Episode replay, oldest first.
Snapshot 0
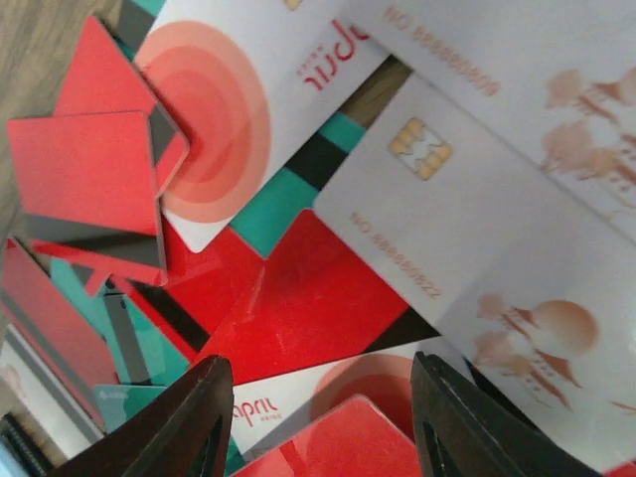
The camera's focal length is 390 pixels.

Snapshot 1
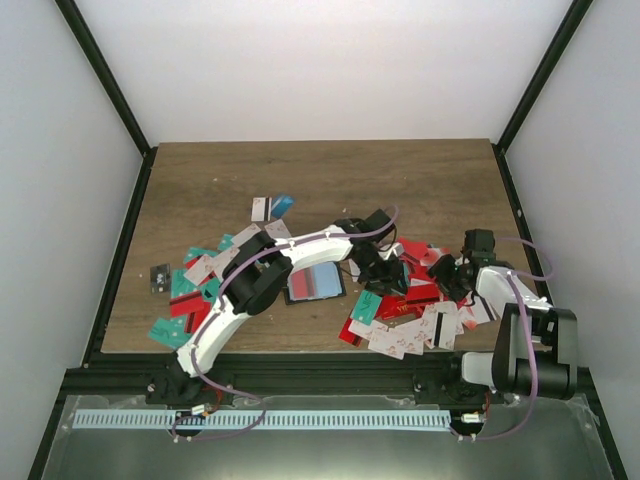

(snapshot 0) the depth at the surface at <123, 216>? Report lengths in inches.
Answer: 5.0
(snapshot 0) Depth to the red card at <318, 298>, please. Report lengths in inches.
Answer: 4.0
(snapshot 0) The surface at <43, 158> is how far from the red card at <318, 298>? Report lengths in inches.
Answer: 4.6
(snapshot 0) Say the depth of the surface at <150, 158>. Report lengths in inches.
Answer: 4.5
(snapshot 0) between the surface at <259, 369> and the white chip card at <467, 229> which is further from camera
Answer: surface at <259, 369>
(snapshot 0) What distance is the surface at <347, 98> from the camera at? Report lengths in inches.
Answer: 3.4
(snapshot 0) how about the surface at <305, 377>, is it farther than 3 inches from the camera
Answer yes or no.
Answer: yes
